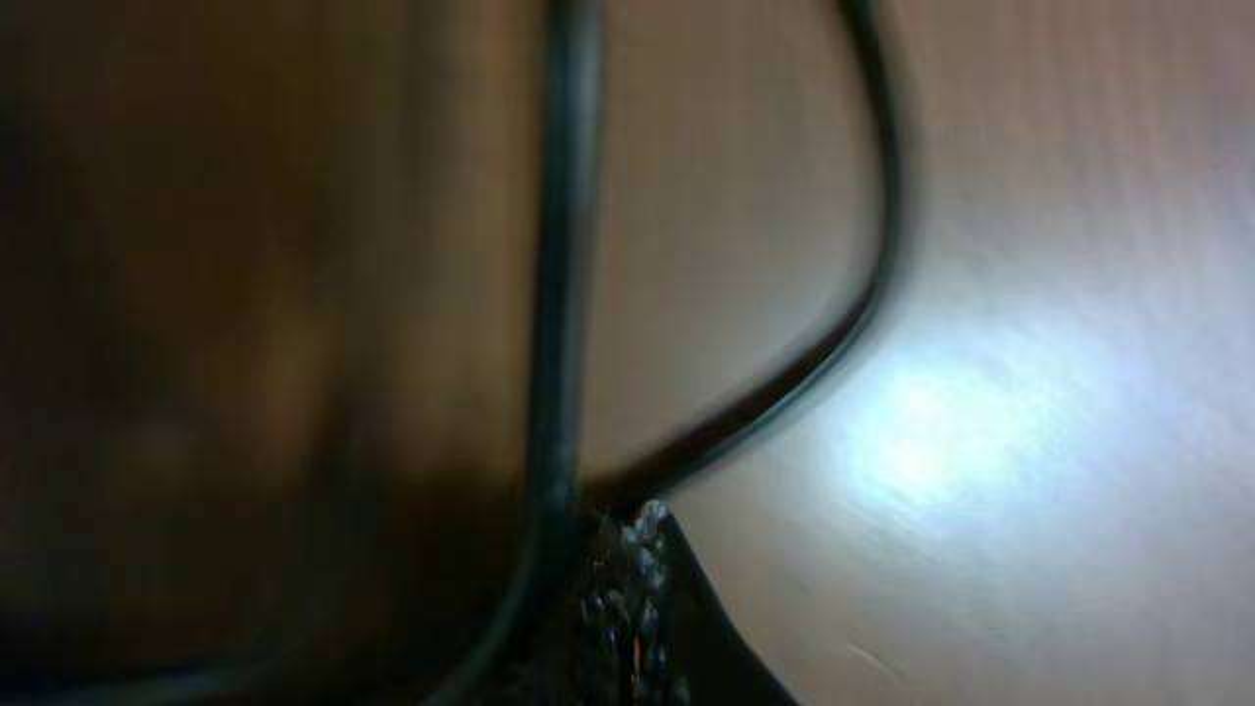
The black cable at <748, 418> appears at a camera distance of 4.2 inches.
